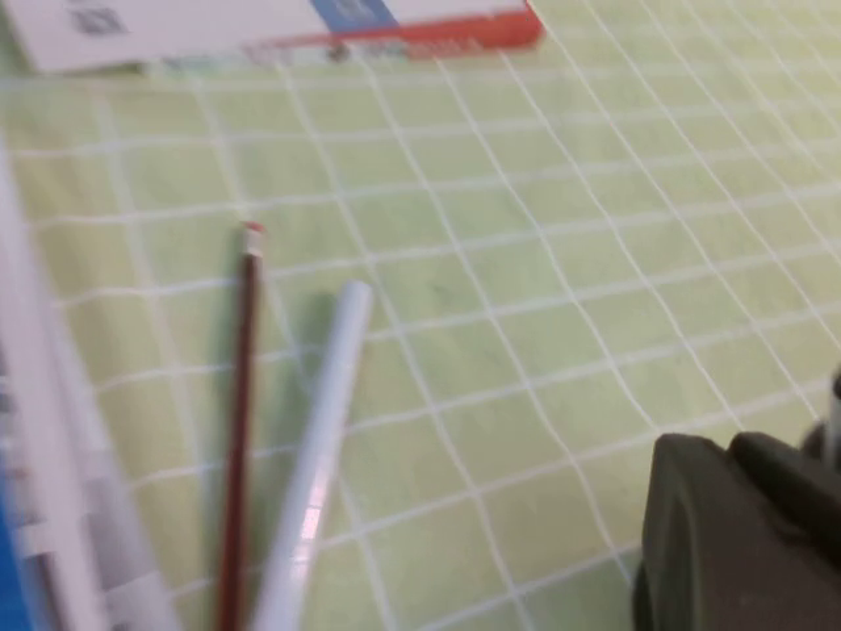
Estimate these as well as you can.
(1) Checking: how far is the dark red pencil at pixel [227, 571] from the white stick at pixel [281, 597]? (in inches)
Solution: about 0.8 inches
